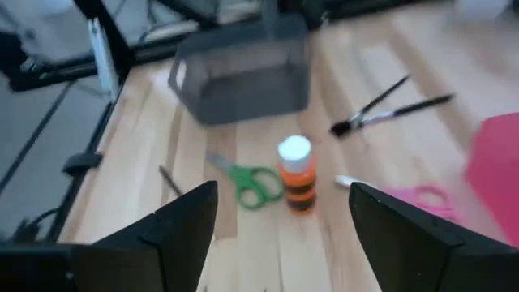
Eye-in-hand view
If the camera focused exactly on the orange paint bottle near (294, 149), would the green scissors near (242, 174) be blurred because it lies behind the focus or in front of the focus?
Behind the focus.

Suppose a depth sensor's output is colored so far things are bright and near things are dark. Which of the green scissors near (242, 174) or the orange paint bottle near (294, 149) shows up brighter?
The green scissors.

